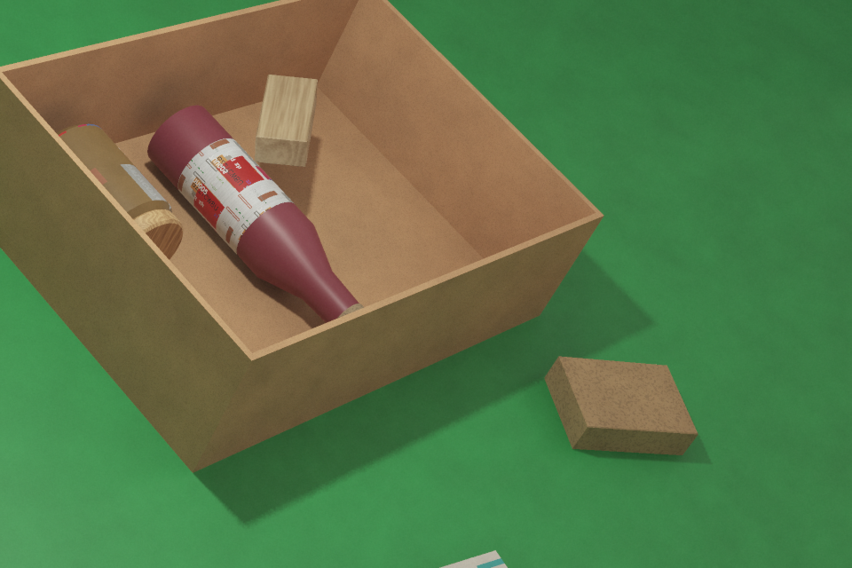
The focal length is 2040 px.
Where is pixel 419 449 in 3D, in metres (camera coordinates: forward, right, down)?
(1.541, -0.005, 0.125)

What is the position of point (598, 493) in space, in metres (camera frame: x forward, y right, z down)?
(1.588, 0.135, 0.164)

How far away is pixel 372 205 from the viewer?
1.72 meters

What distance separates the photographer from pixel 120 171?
1.50 meters

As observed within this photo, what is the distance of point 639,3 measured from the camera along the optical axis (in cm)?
215.6

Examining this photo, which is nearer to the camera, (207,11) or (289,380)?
(289,380)

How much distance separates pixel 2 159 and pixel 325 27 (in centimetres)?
36.8

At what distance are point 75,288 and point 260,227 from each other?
16.7cm

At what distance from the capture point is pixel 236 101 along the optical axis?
5.671 feet

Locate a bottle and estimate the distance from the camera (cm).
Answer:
(248, 209), 156.9 cm

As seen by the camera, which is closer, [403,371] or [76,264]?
[76,264]

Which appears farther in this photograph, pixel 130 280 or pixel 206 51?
pixel 206 51

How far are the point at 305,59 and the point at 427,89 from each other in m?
0.12

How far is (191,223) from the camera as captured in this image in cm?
161.0

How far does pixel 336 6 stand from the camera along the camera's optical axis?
1.73 meters

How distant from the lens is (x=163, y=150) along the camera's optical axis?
1604mm

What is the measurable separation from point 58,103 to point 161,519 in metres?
0.35

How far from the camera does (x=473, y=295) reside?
1.56 metres
